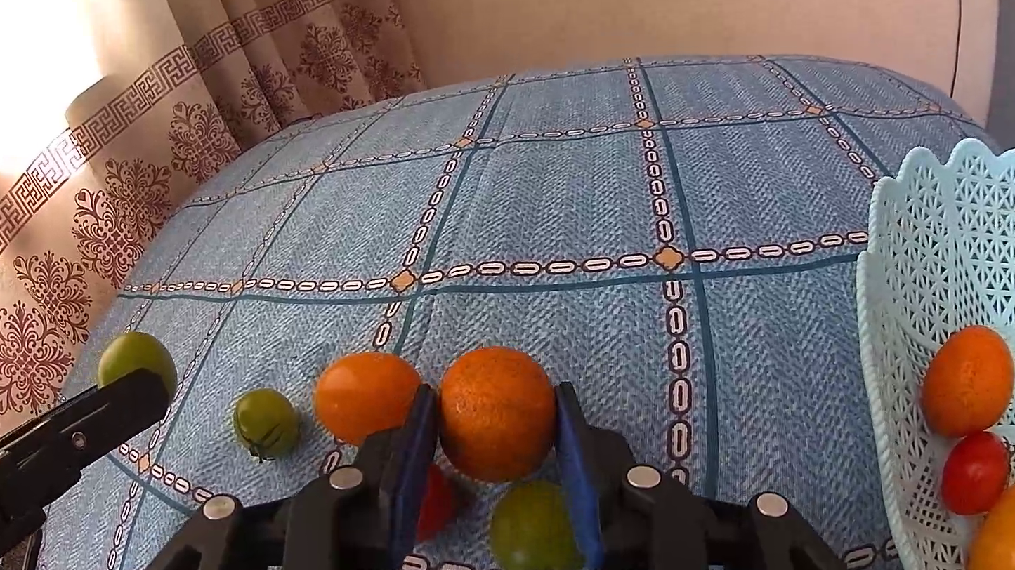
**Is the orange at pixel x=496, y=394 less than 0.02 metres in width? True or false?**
False.

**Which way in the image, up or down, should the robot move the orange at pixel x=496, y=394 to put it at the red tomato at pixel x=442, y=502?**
Down.

